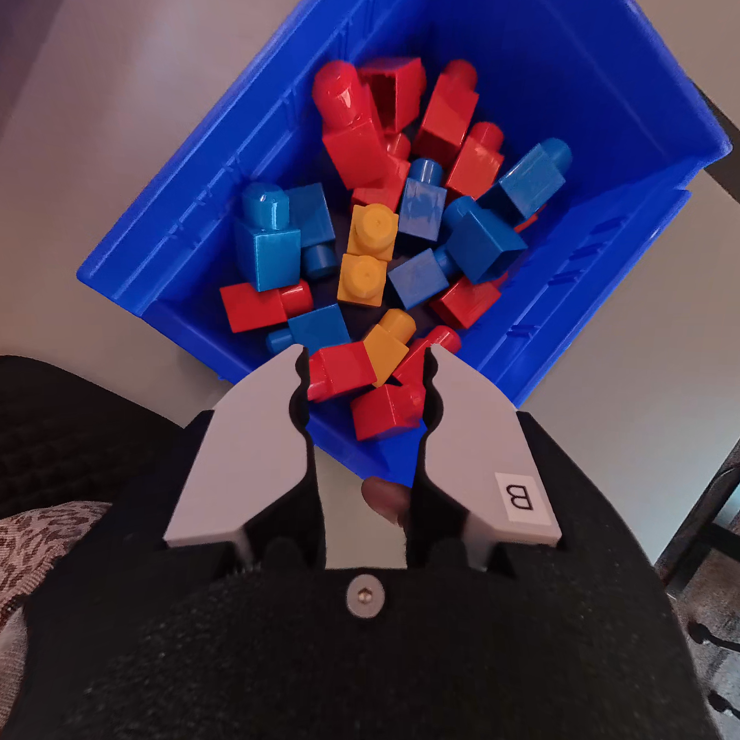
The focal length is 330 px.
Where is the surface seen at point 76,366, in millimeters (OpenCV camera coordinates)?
(-217, -2, 242)

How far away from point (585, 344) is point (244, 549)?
0.332 meters

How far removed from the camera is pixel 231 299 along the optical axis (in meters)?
0.221

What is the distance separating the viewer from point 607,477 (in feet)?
1.062

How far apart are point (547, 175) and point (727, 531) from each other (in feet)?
5.476

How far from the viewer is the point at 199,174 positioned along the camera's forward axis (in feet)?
0.528

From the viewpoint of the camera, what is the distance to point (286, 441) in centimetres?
8.2

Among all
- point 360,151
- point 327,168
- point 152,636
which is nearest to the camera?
point 152,636

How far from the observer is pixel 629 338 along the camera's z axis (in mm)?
308

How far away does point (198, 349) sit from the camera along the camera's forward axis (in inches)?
8.12

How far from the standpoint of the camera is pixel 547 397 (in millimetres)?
303

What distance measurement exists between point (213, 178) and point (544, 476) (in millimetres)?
198

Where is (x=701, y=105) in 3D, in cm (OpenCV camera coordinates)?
(18.3, -14.6, 18.0)

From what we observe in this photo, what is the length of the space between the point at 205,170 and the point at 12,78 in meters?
0.185

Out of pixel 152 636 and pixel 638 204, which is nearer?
pixel 152 636

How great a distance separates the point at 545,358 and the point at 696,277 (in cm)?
25.6

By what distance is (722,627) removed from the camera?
1.327 m

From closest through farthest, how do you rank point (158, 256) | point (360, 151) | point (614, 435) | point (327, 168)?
point (158, 256) < point (360, 151) < point (327, 168) < point (614, 435)

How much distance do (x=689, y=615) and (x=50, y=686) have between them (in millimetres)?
2030

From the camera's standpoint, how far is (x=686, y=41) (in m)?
0.279

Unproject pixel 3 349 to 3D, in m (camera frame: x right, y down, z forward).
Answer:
(-0.261, -0.015, 0.234)

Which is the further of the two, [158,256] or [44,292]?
[44,292]

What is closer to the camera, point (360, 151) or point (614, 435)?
point (360, 151)
